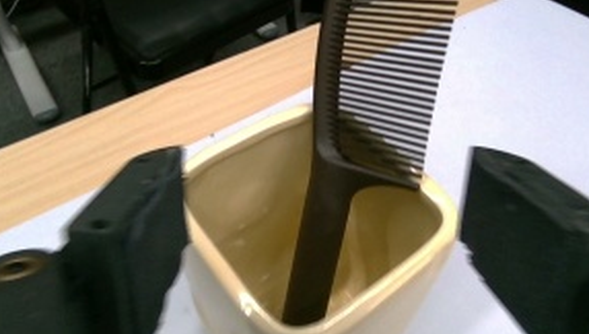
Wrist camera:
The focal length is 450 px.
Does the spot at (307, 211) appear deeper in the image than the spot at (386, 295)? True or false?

true

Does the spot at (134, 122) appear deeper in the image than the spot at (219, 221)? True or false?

true

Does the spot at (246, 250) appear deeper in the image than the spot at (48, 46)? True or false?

false

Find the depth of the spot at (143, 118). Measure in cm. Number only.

36.5

